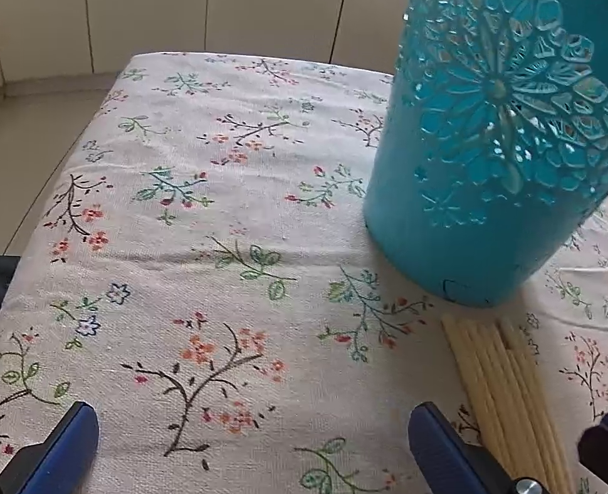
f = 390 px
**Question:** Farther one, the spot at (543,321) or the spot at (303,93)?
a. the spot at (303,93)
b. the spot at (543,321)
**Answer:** a. the spot at (303,93)

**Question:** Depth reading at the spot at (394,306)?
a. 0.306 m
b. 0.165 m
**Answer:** b. 0.165 m

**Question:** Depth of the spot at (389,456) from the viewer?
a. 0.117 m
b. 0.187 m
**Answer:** a. 0.117 m

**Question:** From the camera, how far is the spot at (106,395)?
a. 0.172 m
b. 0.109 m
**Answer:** b. 0.109 m

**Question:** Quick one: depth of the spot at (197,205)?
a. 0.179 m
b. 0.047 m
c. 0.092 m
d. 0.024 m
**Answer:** a. 0.179 m

